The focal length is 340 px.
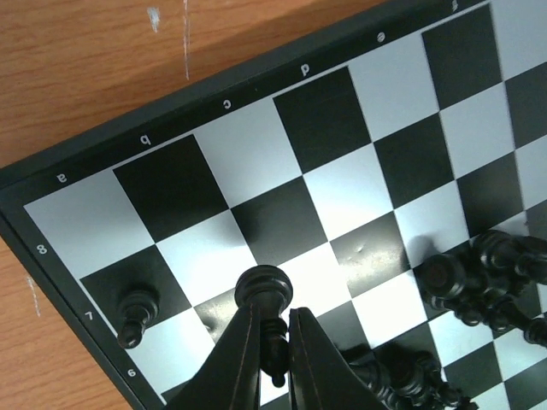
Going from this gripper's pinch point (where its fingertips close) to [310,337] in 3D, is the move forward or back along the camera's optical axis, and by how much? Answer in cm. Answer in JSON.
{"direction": "back", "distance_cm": 2.5}

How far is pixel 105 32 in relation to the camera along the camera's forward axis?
0.121 metres

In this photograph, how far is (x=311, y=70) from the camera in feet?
0.402

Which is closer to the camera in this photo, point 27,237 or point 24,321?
point 27,237

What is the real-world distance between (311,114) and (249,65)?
0.095 ft

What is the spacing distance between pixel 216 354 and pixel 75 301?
92mm

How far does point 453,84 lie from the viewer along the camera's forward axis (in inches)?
5.31

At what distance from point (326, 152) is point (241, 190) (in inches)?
1.43

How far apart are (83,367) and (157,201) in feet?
0.305

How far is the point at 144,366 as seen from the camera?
0.141 m

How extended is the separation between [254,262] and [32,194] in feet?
0.277

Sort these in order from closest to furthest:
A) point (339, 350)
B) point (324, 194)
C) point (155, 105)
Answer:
point (155, 105)
point (324, 194)
point (339, 350)

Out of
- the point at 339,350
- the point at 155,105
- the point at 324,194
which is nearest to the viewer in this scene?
the point at 155,105

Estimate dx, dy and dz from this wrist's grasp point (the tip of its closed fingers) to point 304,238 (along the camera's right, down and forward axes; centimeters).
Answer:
(1.3, -2.1, 4.5)

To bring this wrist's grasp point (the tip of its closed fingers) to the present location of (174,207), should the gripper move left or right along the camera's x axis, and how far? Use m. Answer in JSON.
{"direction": "left", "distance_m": 0.038}

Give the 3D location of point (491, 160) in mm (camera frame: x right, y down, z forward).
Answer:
(99, -20, 148)

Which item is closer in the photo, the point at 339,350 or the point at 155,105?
the point at 155,105

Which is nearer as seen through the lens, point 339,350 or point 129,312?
point 129,312

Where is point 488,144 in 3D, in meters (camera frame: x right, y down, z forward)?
(0.096, -0.027, 0.145)

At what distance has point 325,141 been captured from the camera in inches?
5.14

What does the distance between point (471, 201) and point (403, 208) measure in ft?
0.112

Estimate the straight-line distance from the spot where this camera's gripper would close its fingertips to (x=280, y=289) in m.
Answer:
0.014

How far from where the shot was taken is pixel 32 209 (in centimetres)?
11.6

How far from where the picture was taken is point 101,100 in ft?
0.415

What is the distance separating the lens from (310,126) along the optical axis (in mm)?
128

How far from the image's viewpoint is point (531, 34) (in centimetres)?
13.6

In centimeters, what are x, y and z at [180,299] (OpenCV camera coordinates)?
(-3.7, 3.8, 13.6)
